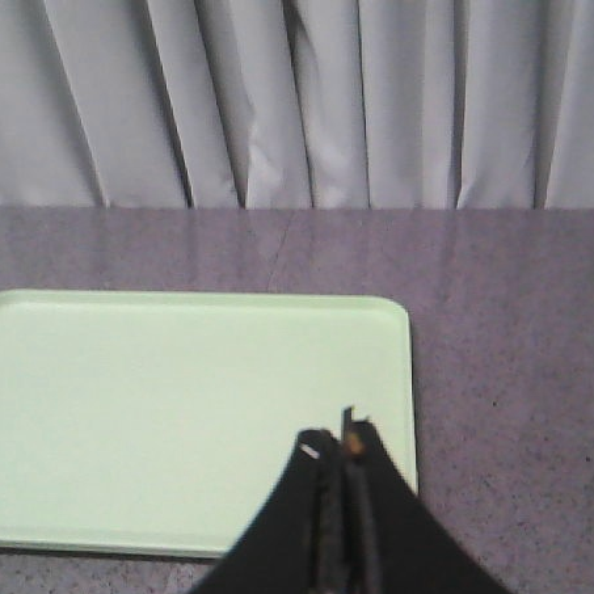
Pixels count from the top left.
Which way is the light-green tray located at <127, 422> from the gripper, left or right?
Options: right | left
left
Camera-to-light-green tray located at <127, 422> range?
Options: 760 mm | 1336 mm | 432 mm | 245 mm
432 mm
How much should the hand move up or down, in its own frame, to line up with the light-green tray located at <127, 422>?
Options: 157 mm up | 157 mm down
157 mm down
